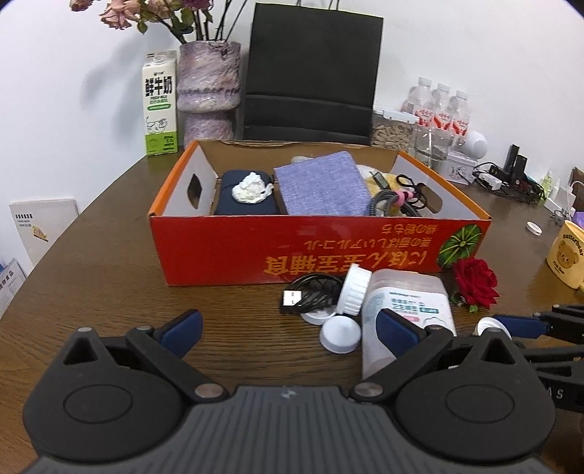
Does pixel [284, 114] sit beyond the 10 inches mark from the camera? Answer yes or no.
Yes
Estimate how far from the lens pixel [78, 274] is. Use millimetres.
Approximately 219 millimetres.
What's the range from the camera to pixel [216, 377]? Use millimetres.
161 millimetres or so.
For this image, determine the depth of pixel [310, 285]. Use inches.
I'd say 8.4 inches.
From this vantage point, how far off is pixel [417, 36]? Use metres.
Its depth is about 0.467 metres.
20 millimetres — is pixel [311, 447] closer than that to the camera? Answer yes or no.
No
